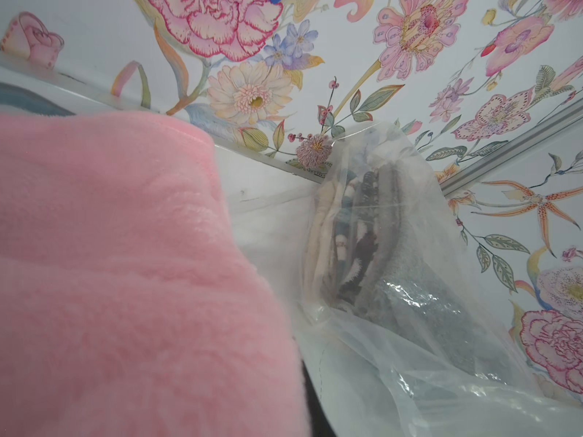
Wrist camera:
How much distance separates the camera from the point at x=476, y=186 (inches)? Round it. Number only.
29
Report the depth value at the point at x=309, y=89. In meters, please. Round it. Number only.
0.42
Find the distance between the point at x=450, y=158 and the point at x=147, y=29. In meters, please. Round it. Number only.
0.73
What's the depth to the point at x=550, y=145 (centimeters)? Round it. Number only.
63
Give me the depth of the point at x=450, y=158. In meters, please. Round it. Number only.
0.69
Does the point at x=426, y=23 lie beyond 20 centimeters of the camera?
Yes.
